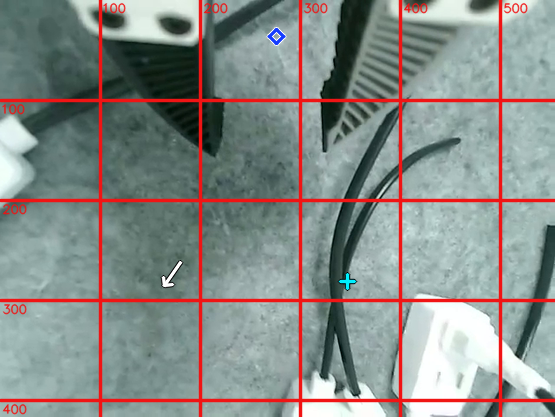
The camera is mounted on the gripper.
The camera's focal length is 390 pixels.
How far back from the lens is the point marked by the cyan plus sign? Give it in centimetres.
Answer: Around 17.2 cm
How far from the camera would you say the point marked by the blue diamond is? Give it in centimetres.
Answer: Around 15.1 cm
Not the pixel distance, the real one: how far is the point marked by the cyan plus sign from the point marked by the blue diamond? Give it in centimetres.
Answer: Around 10.5 cm
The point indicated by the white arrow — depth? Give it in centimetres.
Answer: Around 15.4 cm
